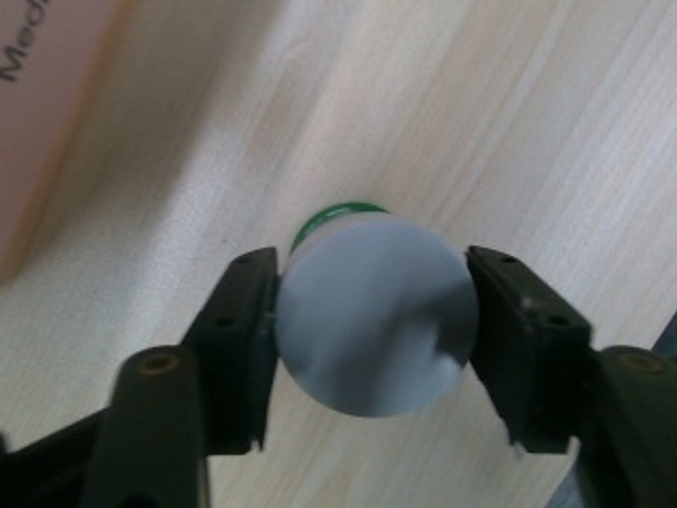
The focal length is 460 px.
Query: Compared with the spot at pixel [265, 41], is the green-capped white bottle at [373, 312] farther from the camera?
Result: No
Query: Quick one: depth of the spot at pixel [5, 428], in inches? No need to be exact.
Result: 6
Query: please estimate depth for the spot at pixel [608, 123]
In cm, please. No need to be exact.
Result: 14
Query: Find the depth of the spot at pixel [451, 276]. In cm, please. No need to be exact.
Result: 9
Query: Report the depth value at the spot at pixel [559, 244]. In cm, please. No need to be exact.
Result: 15
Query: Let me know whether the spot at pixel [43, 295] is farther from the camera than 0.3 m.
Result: No
